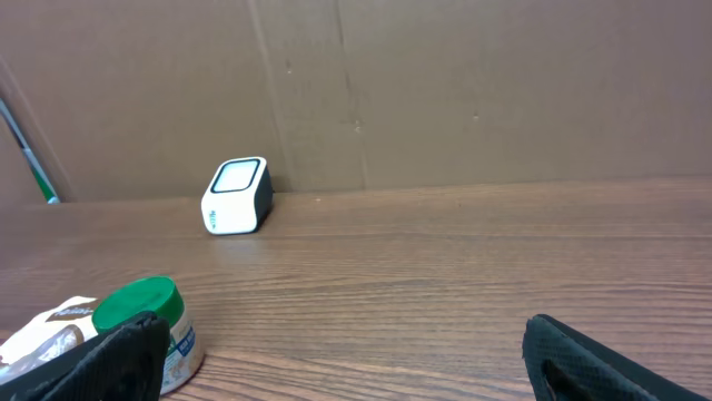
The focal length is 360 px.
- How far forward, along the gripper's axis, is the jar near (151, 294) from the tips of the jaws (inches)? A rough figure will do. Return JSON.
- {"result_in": 7}
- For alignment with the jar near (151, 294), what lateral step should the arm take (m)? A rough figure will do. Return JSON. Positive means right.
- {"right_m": -0.18}
